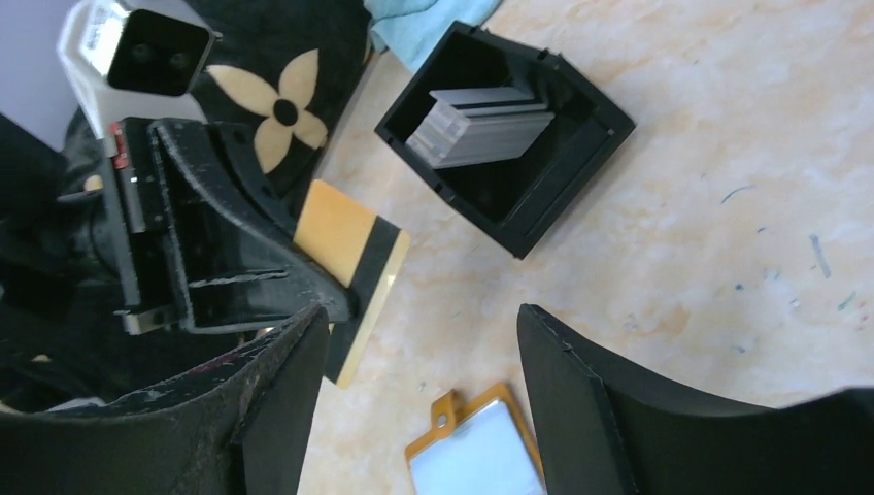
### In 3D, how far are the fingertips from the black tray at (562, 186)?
about 19.3 centimetres

